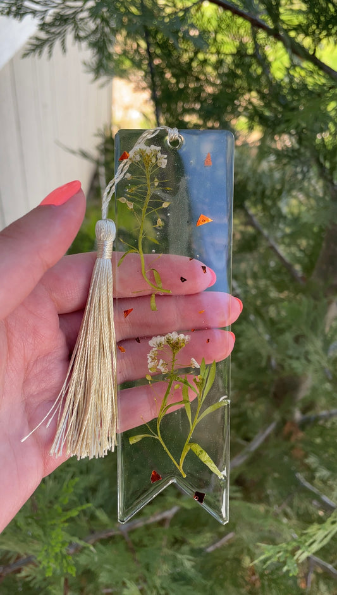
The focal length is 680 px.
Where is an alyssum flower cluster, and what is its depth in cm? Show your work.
Pixel: (171, 347)
Endpoints: (147, 364), (189, 336)
Size in pixels = √((189 - 147)² + (364 - 336)²) = 50 px
Real size ≈ 1.8 cm
Depth = focal length × real size / size in pixels = 680 × 1.8 / 50 = 24.5 cm
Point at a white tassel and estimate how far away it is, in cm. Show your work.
Pixel: (95, 351)
Endpoints: (77, 457), (145, 131)
Size in pixels = √((145 - 77)² + (457 - 131)²) = 333 px
Real size ≈ 11.6 cm
Depth = focal length × real size / size in pixels = 680 × 11.6 / 333 = 23.7 cm
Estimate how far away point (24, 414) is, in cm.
23.7
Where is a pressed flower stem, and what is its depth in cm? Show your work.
Pixel: (141, 235)
Endpoints: (145, 168), (155, 309)
Size in pixels = √((155 - 145)² + (309 - 168)²) = 141 px
Real size ≈ 4.9 cm
Depth = focal length × real size / size in pixels = 680 × 4.9 / 141 = 23.6 cm
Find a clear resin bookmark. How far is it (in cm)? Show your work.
Pixel: (174, 316)
Endpoints: (177, 132), (177, 486)
Size in pixels = 486 - 132 = 354 px
Real size ≈ 12.7 cm
Depth = focal length × real size / size in pixels = 680 × 12.7 / 354 = 24.4 cm
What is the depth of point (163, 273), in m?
0.240
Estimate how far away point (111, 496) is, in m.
0.297
